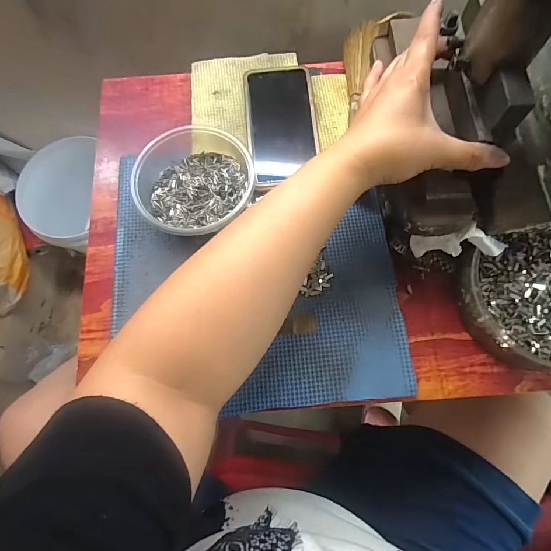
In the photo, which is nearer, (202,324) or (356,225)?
(202,324)

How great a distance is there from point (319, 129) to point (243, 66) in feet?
0.440

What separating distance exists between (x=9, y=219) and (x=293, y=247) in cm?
87.3

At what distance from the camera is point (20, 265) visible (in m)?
0.850

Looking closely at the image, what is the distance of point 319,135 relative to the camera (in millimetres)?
391

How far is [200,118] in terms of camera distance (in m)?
0.411

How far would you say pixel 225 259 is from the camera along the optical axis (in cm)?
23.7

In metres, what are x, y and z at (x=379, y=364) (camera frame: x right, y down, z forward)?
(0.093, 0.080, 0.321)

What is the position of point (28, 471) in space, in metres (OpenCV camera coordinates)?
(-0.121, 0.096, 0.175)

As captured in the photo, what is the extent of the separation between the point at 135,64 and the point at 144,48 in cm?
3.4

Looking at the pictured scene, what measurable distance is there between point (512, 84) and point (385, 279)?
0.177 metres

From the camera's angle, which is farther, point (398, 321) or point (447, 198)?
point (398, 321)

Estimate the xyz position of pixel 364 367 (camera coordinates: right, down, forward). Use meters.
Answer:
(0.080, 0.083, 0.320)

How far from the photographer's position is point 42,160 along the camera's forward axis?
844mm

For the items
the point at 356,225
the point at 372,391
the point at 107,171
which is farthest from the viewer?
the point at 107,171

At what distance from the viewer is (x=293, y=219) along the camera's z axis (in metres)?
0.249

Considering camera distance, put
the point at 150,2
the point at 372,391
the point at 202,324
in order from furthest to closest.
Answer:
the point at 150,2 → the point at 372,391 → the point at 202,324

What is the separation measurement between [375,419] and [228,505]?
67.1 centimetres

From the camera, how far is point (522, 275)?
0.314m

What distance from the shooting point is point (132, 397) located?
0.634 feet

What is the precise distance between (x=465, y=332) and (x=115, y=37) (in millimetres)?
684

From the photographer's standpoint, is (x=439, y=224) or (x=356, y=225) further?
(x=356, y=225)

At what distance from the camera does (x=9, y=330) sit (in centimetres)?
89.1
